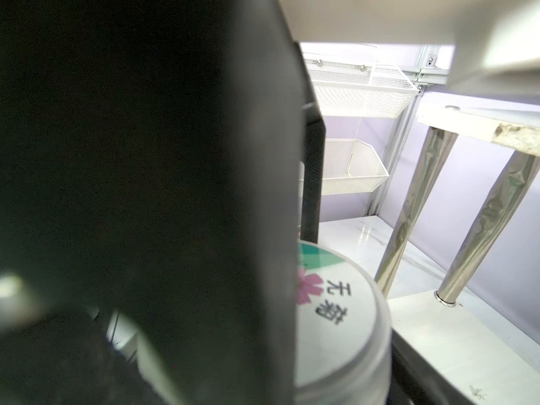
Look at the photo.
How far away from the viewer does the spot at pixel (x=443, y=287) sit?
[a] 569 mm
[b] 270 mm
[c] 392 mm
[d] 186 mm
[c] 392 mm
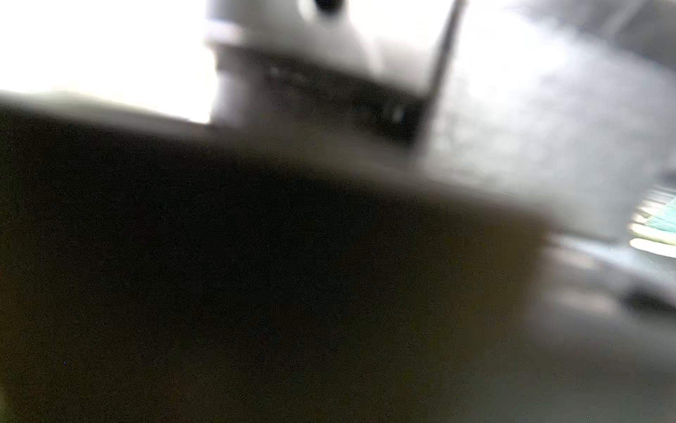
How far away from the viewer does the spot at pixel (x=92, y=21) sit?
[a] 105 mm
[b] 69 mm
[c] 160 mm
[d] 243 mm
[a] 105 mm
